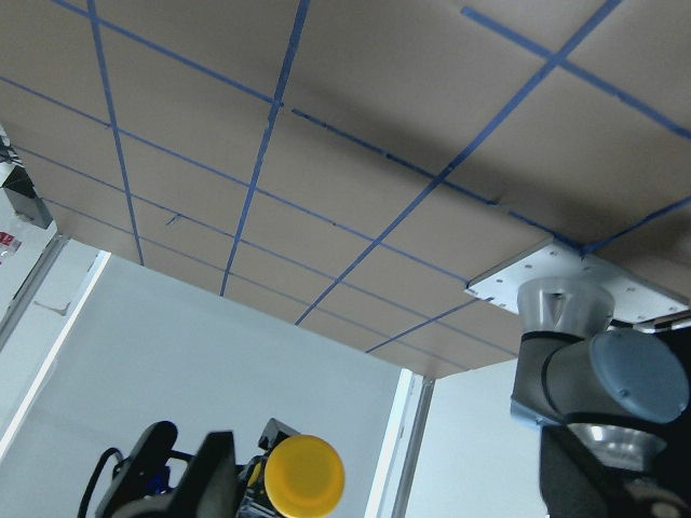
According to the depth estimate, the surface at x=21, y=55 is 720 millimetres from the camera.
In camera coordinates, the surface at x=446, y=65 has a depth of 516 millimetres.
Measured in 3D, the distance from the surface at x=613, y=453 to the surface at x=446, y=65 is 501 millimetres.
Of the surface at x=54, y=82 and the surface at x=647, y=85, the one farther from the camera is the surface at x=54, y=82.
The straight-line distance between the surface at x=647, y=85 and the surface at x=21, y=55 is 804 millimetres.
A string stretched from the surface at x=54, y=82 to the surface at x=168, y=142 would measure 182 millimetres.
